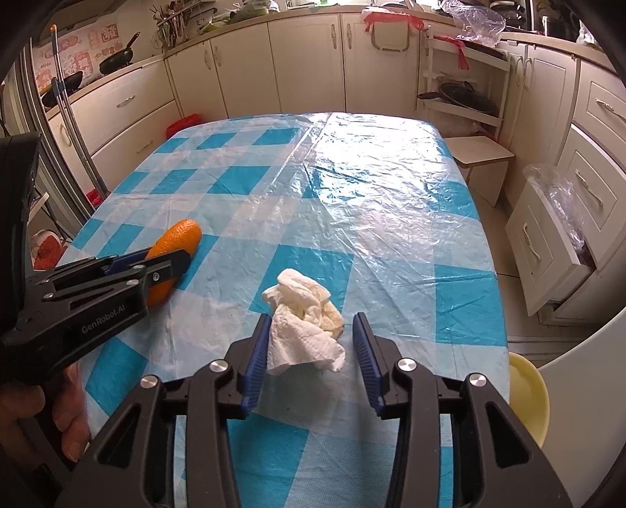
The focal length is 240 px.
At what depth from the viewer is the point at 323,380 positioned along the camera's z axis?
4.38 inches

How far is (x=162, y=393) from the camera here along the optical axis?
60mm

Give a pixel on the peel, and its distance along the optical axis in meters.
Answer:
(180, 236), 0.164 meters

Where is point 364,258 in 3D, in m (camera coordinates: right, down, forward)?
(0.034, -0.003, 0.159)

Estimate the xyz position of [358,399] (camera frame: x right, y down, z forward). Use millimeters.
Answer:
(22, 67, 102)

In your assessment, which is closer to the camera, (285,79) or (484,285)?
(484,285)

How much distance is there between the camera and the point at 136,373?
115mm

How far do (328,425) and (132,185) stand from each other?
40.2 cm

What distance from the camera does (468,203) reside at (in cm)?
18.4

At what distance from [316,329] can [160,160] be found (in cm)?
39.8

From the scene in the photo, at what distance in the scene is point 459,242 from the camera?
0.515 feet

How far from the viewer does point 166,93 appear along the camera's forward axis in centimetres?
106.0

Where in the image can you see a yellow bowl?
(528, 395)

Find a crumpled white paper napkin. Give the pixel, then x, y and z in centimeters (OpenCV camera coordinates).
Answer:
[303, 324], at (-0.4, 2.8, 10.6)

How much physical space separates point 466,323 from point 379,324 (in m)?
0.054

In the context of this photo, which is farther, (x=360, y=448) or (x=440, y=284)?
(x=440, y=284)

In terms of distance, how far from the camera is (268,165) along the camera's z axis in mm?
254

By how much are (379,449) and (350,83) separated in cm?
131.8

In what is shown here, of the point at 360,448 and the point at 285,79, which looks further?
the point at 285,79

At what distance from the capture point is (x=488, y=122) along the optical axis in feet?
2.235

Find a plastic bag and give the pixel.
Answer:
[556,207]
